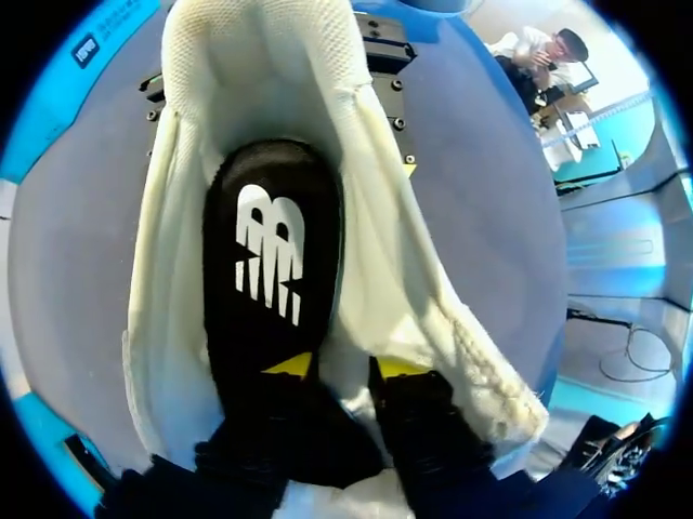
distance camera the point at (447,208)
Approximately 15.4 cm.
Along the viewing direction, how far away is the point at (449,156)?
It's about 15.7 cm away.
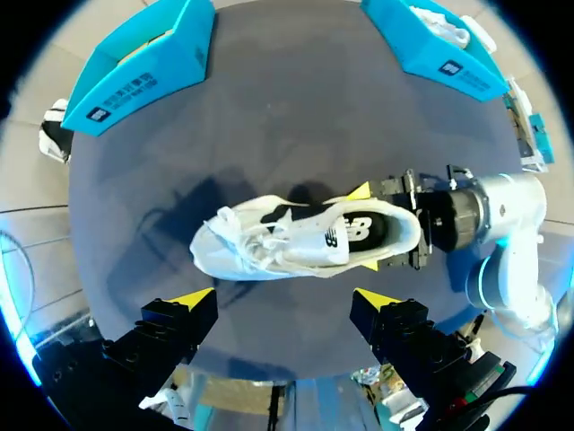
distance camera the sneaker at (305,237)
Approximately 18.8 cm.
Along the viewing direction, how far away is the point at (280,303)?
It's about 29.3 cm away.
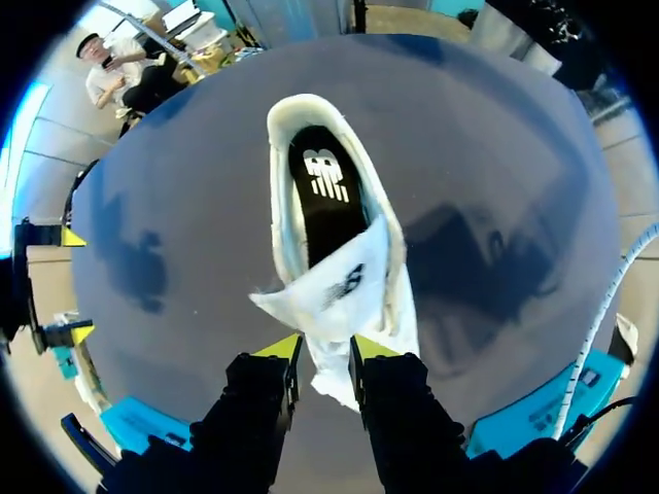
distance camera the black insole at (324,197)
Approximately 18.9 cm.
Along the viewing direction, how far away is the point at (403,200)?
It's about 21.6 cm away.
